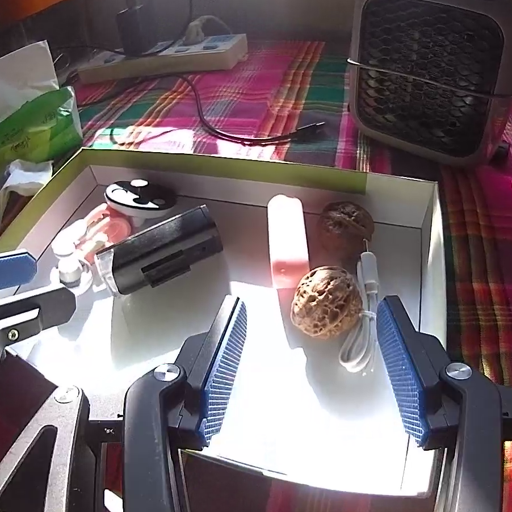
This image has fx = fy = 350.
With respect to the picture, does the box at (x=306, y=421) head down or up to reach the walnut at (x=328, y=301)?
Up.
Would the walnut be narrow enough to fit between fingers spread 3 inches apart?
Yep.
